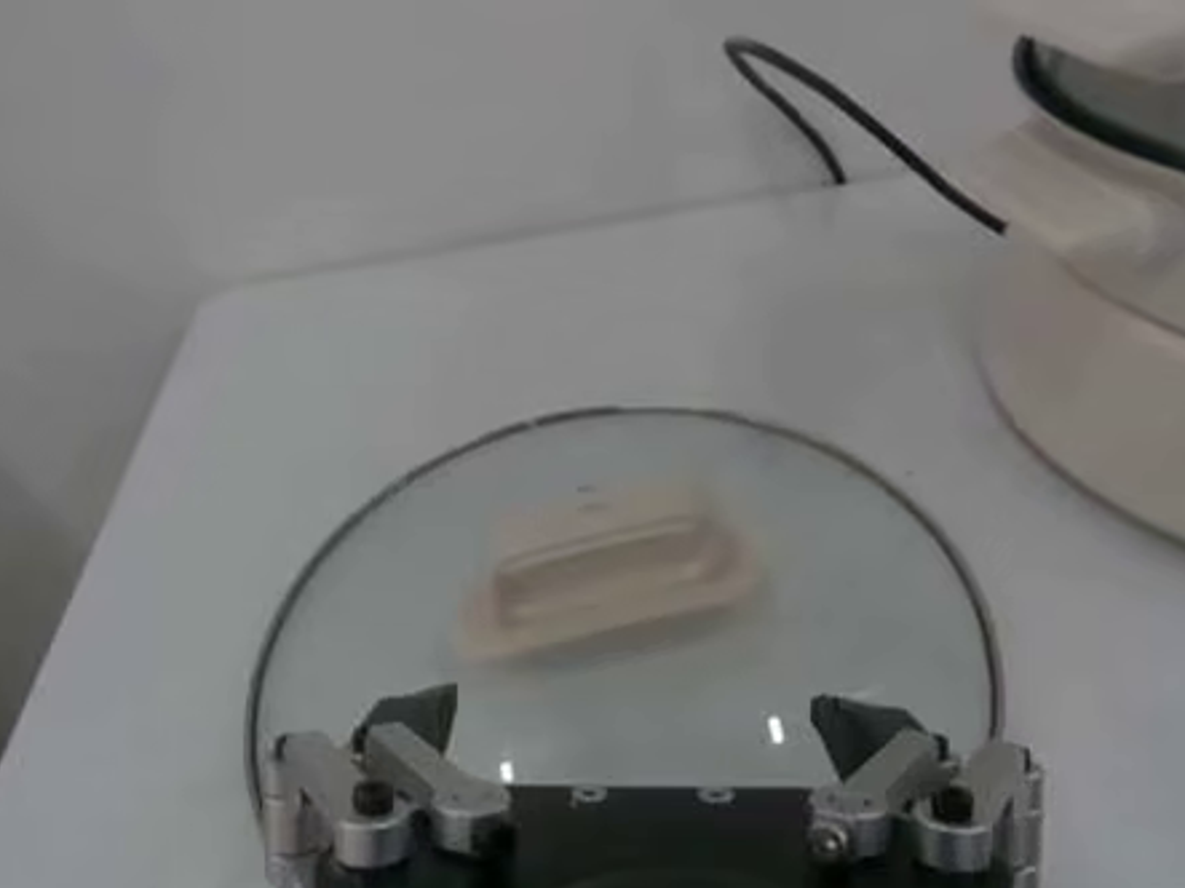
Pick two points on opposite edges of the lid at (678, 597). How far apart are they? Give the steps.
Real span ~ 28.4 cm
Endpoints: (290, 597), (977, 597)
Span in the image = 977 - 290 = 687 px
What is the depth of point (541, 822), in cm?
15.8
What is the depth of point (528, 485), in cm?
41.3
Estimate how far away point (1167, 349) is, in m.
0.312
